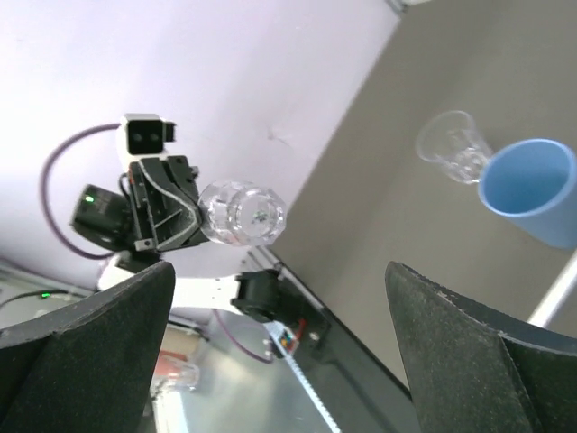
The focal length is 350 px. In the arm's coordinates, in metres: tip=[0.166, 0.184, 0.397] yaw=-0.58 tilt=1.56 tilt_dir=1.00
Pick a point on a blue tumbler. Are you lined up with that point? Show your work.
Blue tumbler: pixel (527, 185)
Where the gripper would land, going straight down: (569, 401)
Gap right in the image ≈ 0.072 m (measured in the arm's xy plane; from this camera angle, the point appears left of the landing spot)
Gap up in the image ≈ 0.205 m
Image right, in the arm's axes = (cos(yaw), sin(yaw)) = (cos(-0.58), sin(-0.58)) = (0.836, -0.548)
Image up, in the arm's axes = (-sin(yaw), cos(yaw)) = (0.548, 0.836)
Move = gap right × image right + gap up × image up = 0.072 × (0.836, -0.548) + 0.205 × (0.548, 0.836) = (0.173, 0.132) m
Target = tip + move = (0.166, 0.184) + (0.173, 0.132) = (0.339, 0.316) m
Distance to move = √(0.173² + 0.132²) = 0.218 m
Lined up (within 0.02 m)? 0.218 ≥ 0.02, so no
